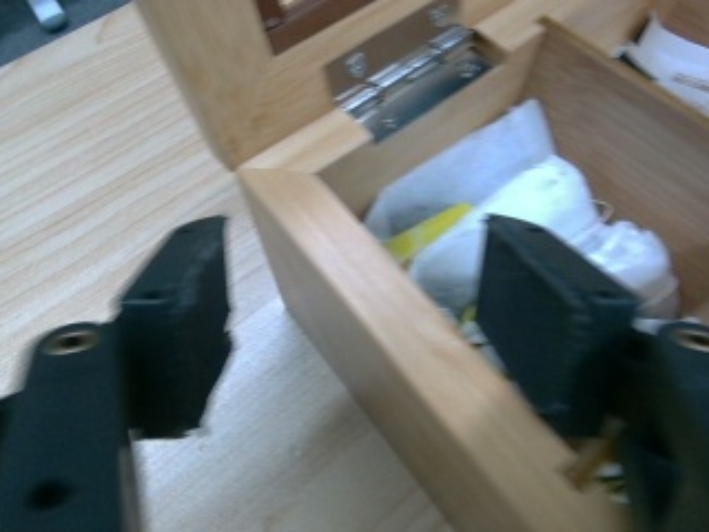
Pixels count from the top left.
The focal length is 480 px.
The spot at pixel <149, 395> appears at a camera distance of 7.8 cm.
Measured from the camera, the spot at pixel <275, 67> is 9.4 cm away.
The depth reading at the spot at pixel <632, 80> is 10.6 cm.
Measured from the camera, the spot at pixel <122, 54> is 22.5 cm away.
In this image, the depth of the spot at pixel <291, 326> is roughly 16.0 cm.
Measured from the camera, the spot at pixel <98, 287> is 16.8 cm away.
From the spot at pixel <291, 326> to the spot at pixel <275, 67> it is 8.9 cm.
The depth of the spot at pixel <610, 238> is 11.5 cm.
